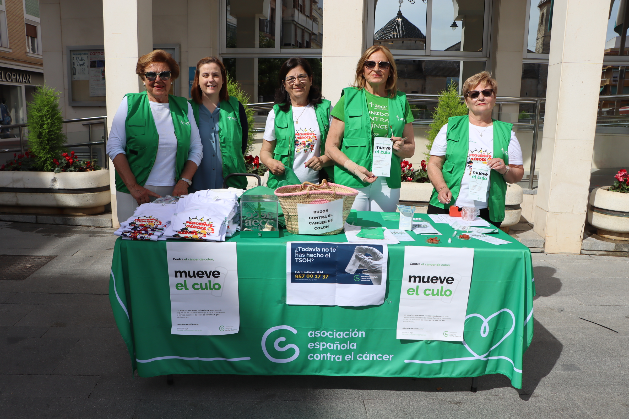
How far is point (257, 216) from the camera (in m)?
2.750
